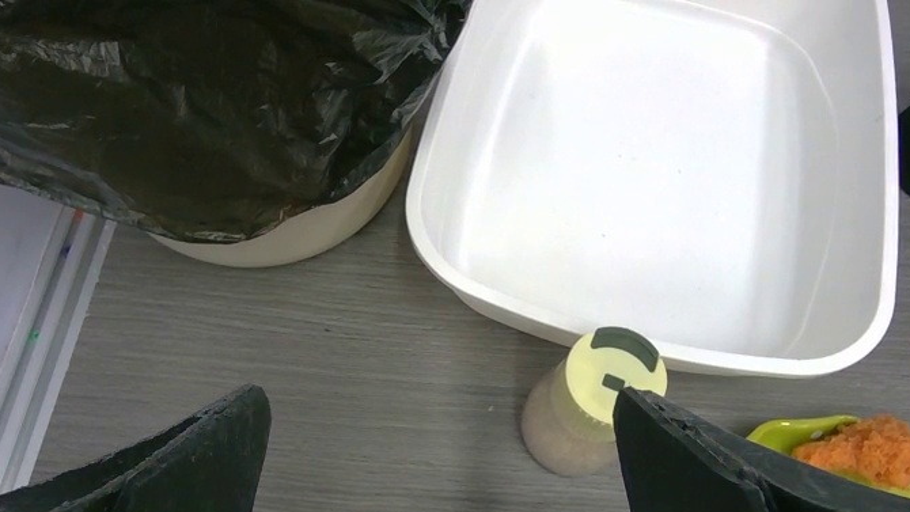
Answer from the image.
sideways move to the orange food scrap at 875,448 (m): right by 0.229
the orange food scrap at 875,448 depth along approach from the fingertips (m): 0.070
